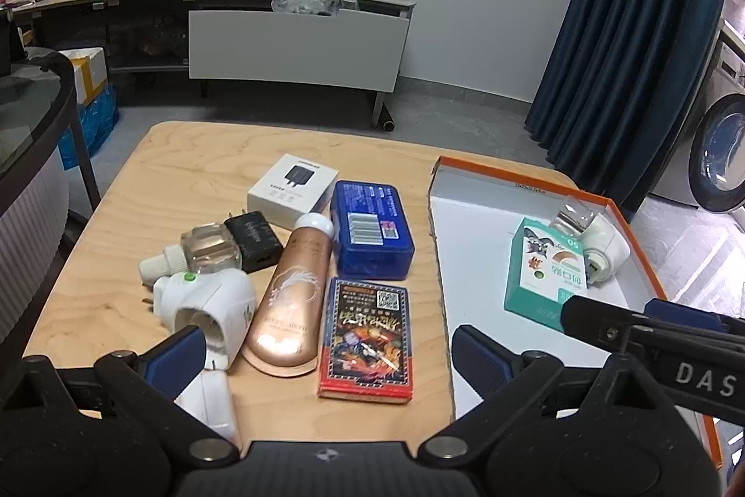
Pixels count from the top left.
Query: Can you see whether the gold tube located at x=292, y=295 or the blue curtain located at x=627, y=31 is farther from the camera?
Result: Checking the gold tube located at x=292, y=295 against the blue curtain located at x=627, y=31, the farther from the camera turns out to be the blue curtain.
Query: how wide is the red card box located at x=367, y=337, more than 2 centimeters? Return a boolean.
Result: True
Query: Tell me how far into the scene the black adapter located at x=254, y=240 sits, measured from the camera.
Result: Relative to the camera, the black adapter located at x=254, y=240 sits at a depth of 30.6 centimeters.
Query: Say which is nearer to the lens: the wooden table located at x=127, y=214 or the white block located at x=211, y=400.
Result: Of the white block located at x=211, y=400 and the wooden table located at x=127, y=214, the one nearer the lens is the white block.
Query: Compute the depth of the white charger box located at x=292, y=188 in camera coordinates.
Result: In camera coordinates, the white charger box located at x=292, y=188 has a depth of 35.1 centimeters.
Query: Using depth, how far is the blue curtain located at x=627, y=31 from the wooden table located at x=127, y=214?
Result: The blue curtain located at x=627, y=31 and the wooden table located at x=127, y=214 are 144.2 centimeters apart.
